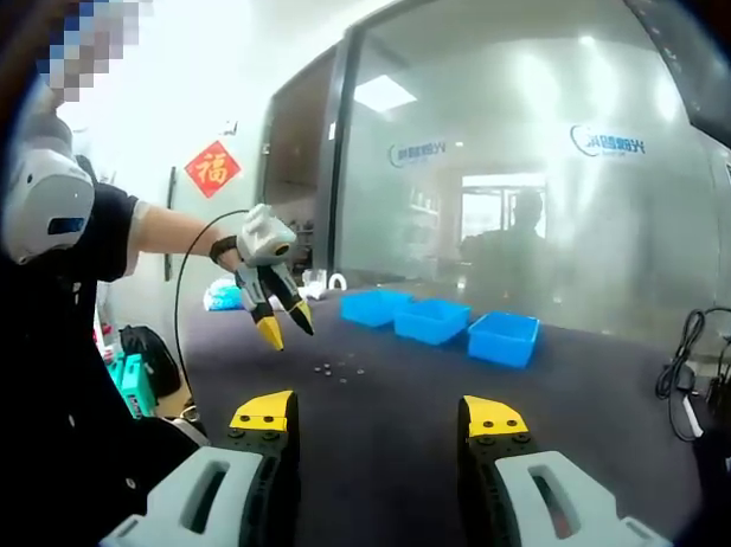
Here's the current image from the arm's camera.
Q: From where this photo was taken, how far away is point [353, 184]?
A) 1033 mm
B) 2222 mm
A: A
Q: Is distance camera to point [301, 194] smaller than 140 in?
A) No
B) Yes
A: B
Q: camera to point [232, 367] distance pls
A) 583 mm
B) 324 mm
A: B
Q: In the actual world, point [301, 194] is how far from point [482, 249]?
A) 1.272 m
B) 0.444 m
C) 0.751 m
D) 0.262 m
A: A
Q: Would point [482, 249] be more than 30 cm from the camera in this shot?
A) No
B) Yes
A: B
